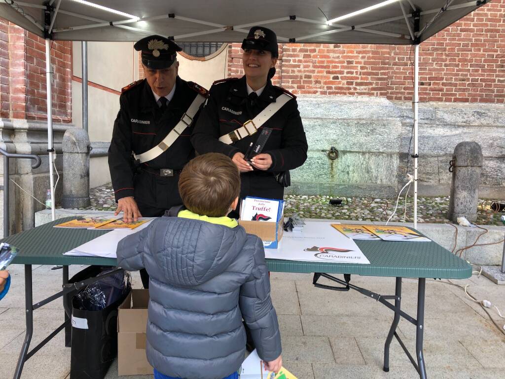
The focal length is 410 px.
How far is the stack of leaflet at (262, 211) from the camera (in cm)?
182.5
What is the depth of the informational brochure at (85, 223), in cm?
240.8
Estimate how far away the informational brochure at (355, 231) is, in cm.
228.7
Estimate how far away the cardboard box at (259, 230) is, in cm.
180.7
